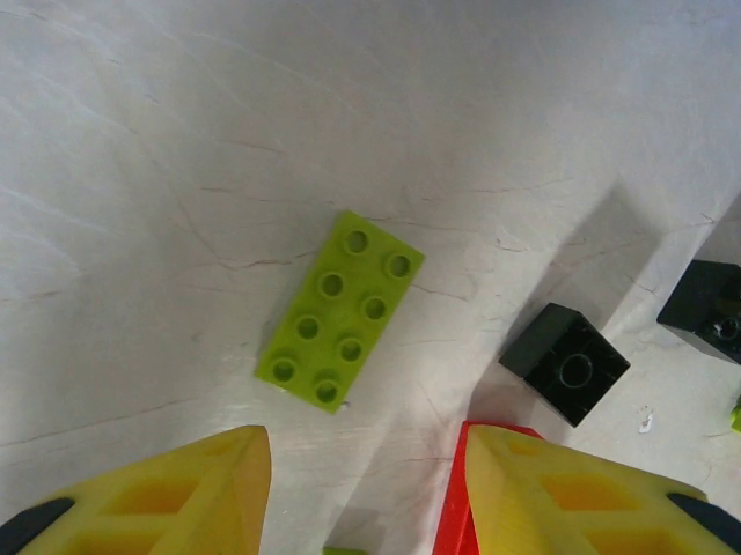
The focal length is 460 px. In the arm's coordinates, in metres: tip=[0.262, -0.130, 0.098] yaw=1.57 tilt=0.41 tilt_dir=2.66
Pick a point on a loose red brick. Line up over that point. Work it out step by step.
Loose red brick: pixel (448, 519)
Going straight down, the gripper lands at: (330, 368)
Error right in the image: about 0.048 m
Error up in the image: about -0.068 m
Image right, in the arm's axes = (cos(yaw), sin(yaw)) = (cos(1.57), sin(1.57)) = (0.001, 1.000)
Image up, in the arm's axes = (-sin(yaw), cos(yaw)) = (-1.000, 0.001)
Move = error right * image right + error up * image up = 0.048 * (0.001, 1.000) + (-0.068) * (-1.000, 0.001) = (0.068, 0.048) m
Goal = tip + move = (0.262, -0.130) + (0.068, 0.048) = (0.330, -0.082) m
Length of the move = sqrt(0.068^2 + 0.048^2) = 0.083 m
Lined up before the move (within 0.02 m)? 0.083 >= 0.02, so no
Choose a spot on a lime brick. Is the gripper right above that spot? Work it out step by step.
Lime brick: pixel (338, 309)
Going straight down, the gripper lands at: (330, 368)
Error right in the image: about 0.003 m
Error up in the image: about 0.020 m
Image right, in the arm's axes = (cos(yaw), sin(yaw)) = (cos(1.57), sin(1.57)) = (0.001, 1.000)
Image up, in the arm's axes = (-sin(yaw), cos(yaw)) = (-1.000, 0.001)
Move = error right * image right + error up * image up = 0.003 * (0.001, 1.000) + 0.020 * (-1.000, 0.001) = (-0.020, 0.003) m
Goal = tip + move = (0.262, -0.130) + (-0.020, 0.003) = (0.242, -0.127) m
Length of the move = sqrt((-0.020)^2 + 0.003^2) = 0.02022 m
Lined up (within 0.02 m)? 0.02022 >= 0.02, so no
